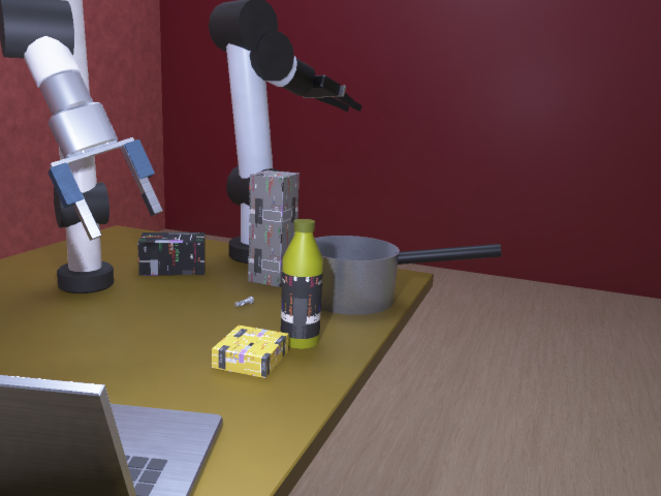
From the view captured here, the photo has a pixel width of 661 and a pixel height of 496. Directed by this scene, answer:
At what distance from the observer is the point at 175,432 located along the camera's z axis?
61.3cm

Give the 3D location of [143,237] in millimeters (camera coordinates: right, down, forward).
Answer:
(-374, -21, 1156)

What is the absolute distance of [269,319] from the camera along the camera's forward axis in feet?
3.137

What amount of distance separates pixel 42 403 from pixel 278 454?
1.074ft

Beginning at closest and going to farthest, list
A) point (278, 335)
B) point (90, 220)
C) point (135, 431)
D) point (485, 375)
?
point (135, 431) → point (90, 220) → point (278, 335) → point (485, 375)

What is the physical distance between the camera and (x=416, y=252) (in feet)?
3.370

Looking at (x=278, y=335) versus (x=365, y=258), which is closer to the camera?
(x=278, y=335)

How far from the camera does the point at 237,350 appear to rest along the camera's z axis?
0.772 metres

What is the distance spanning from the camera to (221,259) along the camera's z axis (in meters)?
1.265

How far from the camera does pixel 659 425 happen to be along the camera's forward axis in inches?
94.30

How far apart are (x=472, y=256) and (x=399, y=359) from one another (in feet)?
6.184

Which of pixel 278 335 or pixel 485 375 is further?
pixel 485 375

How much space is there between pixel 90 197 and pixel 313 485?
127.9 cm

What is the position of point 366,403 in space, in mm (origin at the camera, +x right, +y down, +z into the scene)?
(142, 628, 2404)

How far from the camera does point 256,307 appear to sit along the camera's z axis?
3.301 feet

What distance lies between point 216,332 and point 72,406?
57.2 centimetres

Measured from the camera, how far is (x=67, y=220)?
989 mm
